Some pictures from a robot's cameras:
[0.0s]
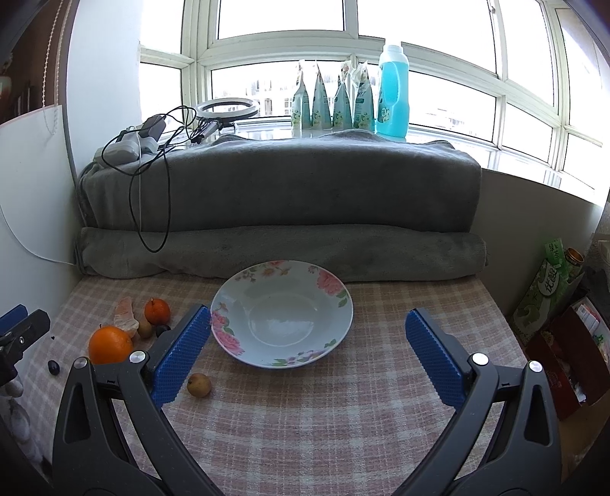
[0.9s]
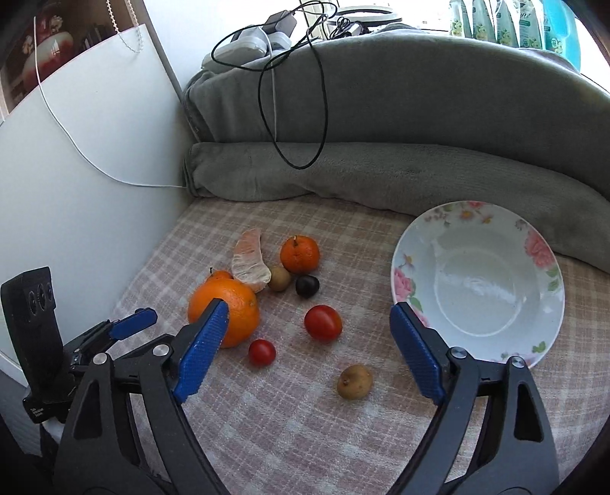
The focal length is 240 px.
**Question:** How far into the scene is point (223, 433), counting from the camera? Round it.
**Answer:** Its depth is about 6 inches.

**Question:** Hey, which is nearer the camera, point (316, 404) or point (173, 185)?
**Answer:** It looks like point (316, 404) is nearer.

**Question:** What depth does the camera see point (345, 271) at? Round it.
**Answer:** It's roughly 9 inches from the lens.

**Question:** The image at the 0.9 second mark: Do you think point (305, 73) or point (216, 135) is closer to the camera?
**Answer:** Point (305, 73) is in front.

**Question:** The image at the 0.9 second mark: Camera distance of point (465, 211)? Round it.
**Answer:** 8 inches.

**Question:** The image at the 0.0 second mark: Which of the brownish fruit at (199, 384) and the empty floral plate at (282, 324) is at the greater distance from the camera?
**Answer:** The empty floral plate is farther.

